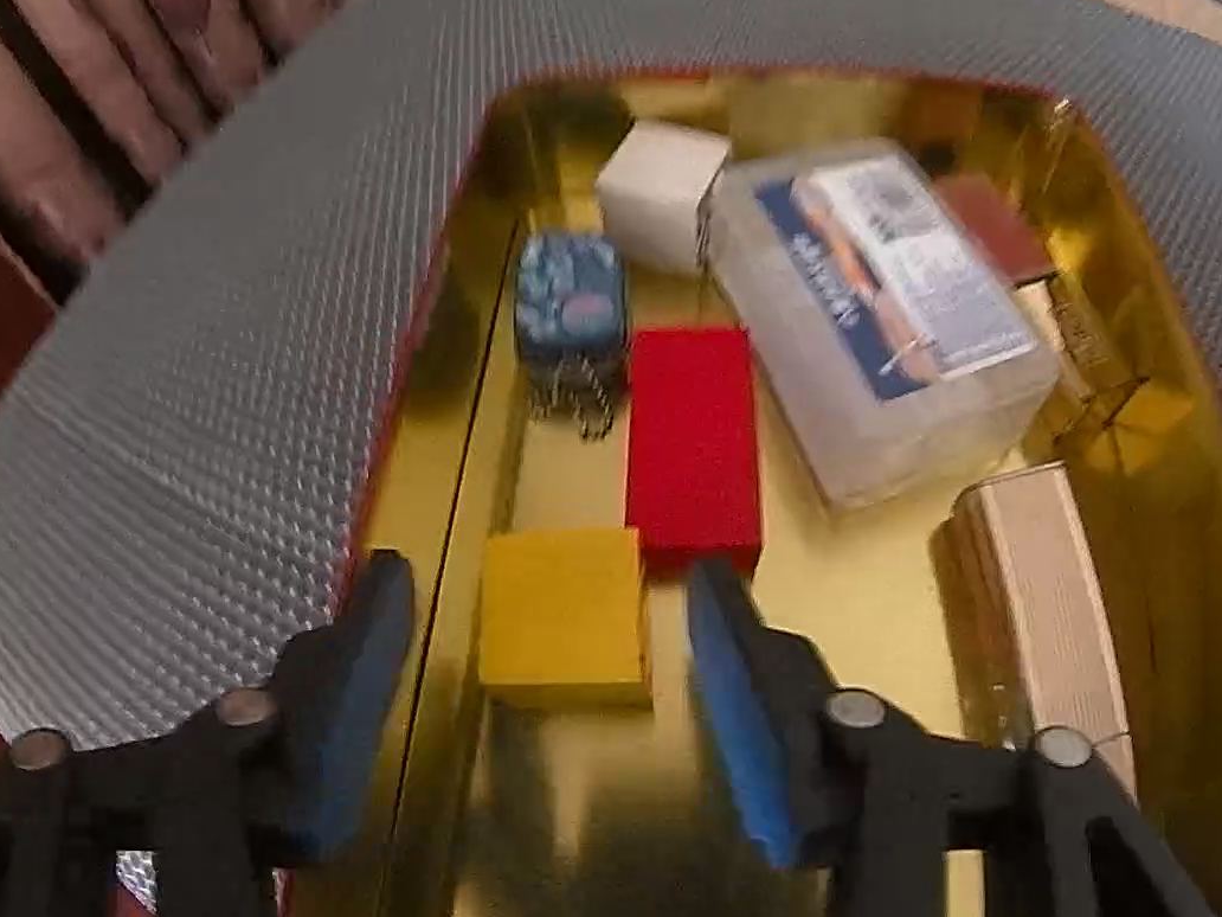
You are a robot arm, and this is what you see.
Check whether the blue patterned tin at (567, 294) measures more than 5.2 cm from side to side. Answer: no
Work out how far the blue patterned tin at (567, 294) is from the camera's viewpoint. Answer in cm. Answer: Looks like 17.7 cm.
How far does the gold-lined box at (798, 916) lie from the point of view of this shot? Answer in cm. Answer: That's 11.4 cm.
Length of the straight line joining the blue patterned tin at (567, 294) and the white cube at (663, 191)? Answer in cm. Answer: It's about 3.7 cm.
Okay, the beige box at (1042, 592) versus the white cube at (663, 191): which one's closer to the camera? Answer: The beige box, by the look of it.
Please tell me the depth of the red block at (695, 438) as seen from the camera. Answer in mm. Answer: 156 mm.
